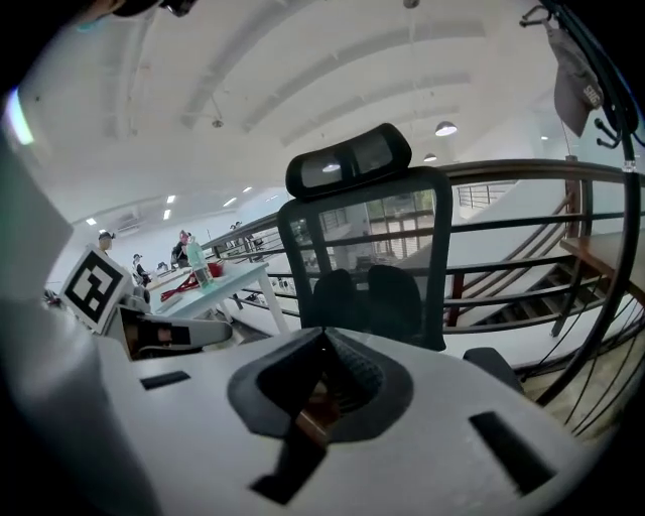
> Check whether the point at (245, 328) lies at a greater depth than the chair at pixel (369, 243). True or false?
True.
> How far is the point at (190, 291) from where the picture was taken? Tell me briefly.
From the lens, the point at (190, 291) is about 63.5 cm away.
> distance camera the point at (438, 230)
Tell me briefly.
The camera is separated from the point at (438, 230) by 31.6 cm.
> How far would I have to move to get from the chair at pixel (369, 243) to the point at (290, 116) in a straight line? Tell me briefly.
The distance of the chair at pixel (369, 243) from the point at (290, 116) is about 419.6 cm.
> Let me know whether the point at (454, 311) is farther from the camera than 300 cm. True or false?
False.
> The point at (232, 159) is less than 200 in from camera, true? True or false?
True.
